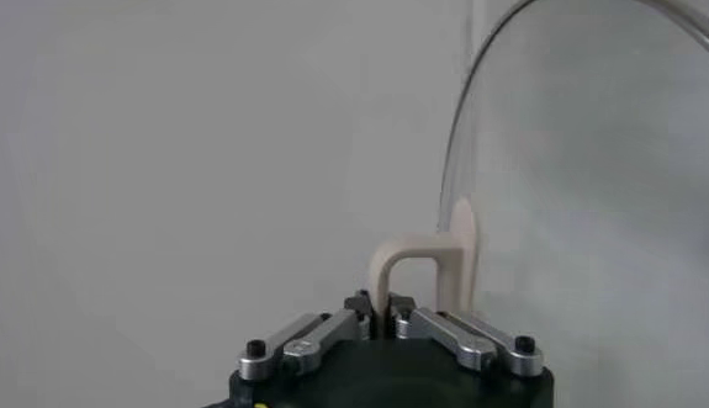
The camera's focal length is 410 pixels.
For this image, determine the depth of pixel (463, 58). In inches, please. 20.3 in or so.
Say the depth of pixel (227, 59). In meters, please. I'd say 0.499 m.
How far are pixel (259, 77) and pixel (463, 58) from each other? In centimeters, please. Around 25.9 cm, point to point.
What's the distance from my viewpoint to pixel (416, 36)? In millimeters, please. It's 505 mm away.
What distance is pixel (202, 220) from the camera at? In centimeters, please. I'd estimate 55.0 cm.
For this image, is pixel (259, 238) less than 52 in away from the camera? yes
